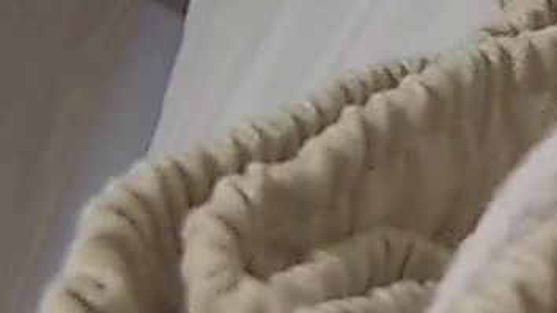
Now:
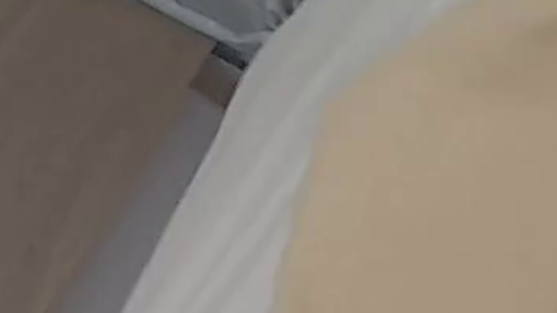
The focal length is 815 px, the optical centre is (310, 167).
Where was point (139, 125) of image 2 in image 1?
[105, 28]
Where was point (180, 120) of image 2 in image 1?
[142, 24]
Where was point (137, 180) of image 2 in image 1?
[113, 79]
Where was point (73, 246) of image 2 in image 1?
[64, 146]
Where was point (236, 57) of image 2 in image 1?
out of view
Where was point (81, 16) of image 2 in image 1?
out of view
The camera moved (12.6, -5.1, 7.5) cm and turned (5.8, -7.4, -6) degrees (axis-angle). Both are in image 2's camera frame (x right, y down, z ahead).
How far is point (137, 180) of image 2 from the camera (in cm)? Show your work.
In image 1: (113, 79)
Lens distortion: small
Corrected for the turn = (113, 79) rotated by (-5.8, 7.4, 6) degrees = (228, 149)
Shift in x = 228 − 137 = 91 px
Pixels from centre = 228 − 310 = -82 px
Depth = (focal length × move right − pixels from centre × move ahead) ÷ shift = (815 × 12.6 − (-82) × 7.5) ÷ 91 = (10269 − (-615)) ÷ 91 = 10884 ÷ 91 = 119.6 cm
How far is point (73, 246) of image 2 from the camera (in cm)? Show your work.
In image 1: (64, 146)
Lens distortion: too large to triangulate
Estimated depth ≈ 111.7 cm
